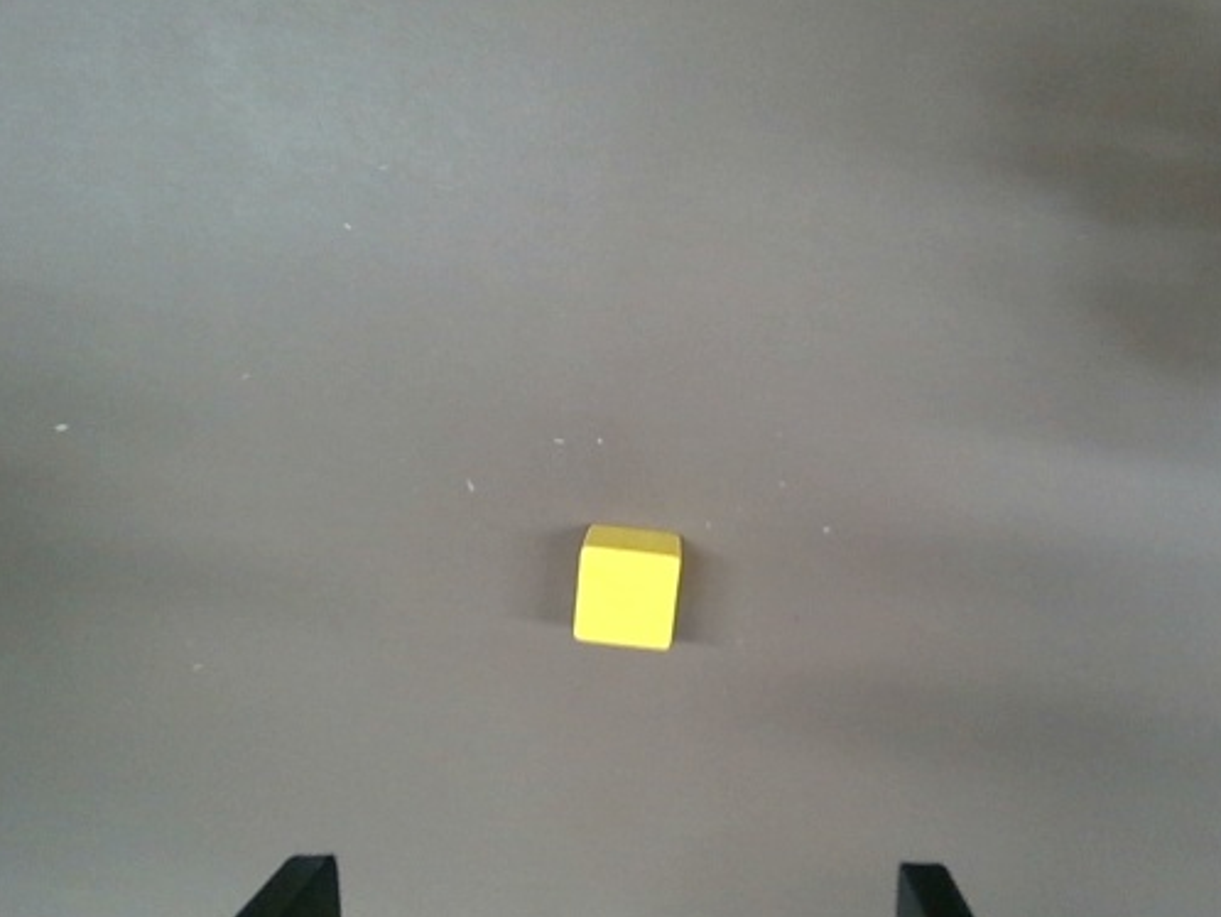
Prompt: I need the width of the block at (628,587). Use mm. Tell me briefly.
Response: To grasp the block at (628,587), the gripper must open about 54 mm.

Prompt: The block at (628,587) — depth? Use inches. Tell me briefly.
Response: The estimated depth of the block at (628,587) from the camera is 19 in.

